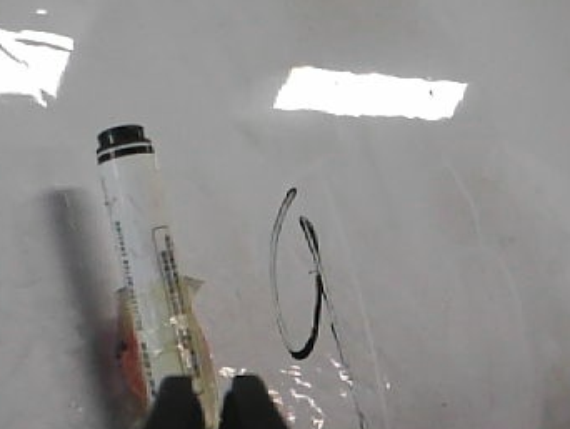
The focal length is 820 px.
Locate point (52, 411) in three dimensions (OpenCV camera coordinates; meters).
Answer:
(-0.060, 0.050, 0.208)

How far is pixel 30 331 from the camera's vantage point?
21.0 cm

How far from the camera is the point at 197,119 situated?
277 millimetres

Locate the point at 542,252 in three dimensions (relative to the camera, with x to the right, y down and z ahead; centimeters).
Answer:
(12.9, 1.9, 42.8)

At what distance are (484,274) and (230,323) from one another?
16.1cm

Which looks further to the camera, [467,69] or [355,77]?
[467,69]

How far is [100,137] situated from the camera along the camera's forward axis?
0.753 feet

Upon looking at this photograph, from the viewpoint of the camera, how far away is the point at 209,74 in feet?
0.942

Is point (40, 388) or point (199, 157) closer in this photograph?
point (40, 388)

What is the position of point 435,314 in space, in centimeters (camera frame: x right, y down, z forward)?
(6.1, 4.1, 34.5)

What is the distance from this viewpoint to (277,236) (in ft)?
0.947

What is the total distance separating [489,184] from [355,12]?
0.109 metres

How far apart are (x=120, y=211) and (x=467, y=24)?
0.925ft

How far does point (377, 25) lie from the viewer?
1.241ft

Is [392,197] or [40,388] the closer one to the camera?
[40,388]

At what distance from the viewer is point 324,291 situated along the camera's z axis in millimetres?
298

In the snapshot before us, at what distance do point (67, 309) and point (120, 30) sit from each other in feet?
0.314

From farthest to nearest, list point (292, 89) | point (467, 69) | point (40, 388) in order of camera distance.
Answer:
point (467, 69) > point (292, 89) > point (40, 388)

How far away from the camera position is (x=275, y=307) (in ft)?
0.911

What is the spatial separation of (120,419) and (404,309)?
0.468 ft

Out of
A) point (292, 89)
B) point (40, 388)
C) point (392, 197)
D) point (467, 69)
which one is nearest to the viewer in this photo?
point (40, 388)

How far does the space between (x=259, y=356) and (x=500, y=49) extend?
270mm

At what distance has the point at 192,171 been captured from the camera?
10.54 inches
